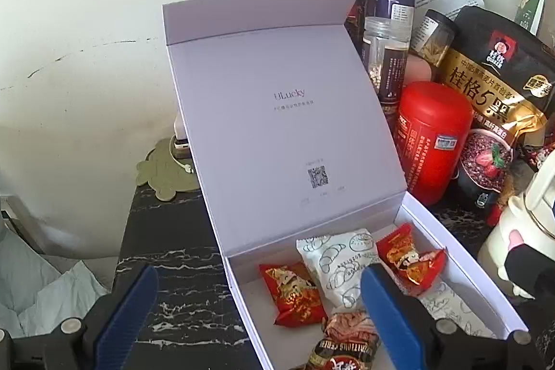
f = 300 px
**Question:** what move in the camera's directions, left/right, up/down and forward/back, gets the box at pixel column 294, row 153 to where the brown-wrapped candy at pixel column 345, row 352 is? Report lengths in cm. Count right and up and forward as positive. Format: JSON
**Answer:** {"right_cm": 3.1, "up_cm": -15.9, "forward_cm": -9.7}

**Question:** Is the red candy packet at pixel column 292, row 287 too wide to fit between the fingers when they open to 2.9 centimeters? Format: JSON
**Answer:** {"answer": true}

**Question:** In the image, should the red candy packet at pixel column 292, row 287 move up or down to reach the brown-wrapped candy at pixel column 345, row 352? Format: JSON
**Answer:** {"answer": "down"}

